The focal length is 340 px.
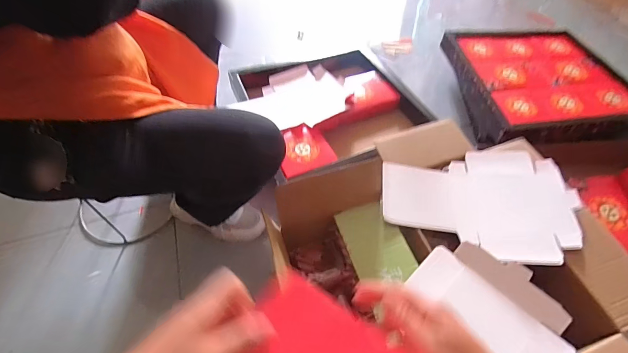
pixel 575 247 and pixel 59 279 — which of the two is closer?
pixel 575 247

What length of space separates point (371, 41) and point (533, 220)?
103.0 cm

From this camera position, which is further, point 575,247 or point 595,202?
point 595,202

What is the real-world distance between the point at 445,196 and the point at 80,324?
2.730 ft

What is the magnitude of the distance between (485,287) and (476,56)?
2.355ft

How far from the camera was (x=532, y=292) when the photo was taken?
0.549 meters

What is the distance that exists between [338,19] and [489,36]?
598mm

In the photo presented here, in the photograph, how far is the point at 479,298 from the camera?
0.570 metres

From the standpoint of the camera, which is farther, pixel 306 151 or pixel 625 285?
pixel 306 151

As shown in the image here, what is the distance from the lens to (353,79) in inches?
38.68

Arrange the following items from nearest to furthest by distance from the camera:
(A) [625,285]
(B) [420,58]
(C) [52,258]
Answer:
(A) [625,285] → (C) [52,258] → (B) [420,58]

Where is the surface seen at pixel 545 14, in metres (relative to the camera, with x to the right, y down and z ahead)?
(1.002, -0.704, 1.482)

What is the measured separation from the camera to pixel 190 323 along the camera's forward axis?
0.251 metres

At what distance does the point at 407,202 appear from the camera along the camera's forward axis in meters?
0.674

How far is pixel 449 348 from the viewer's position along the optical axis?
10.80 inches

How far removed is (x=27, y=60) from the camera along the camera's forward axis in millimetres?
475

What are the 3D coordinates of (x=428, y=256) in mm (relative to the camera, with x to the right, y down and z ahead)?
(202, 141, 606)

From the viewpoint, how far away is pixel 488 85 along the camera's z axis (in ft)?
3.071

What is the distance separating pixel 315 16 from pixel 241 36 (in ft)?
1.048

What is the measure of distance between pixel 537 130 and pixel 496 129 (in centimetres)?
9.5

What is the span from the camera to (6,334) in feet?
2.486

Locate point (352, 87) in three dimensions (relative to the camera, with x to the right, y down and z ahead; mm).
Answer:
(107, -247, 951)

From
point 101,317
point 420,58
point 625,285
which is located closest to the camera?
point 625,285
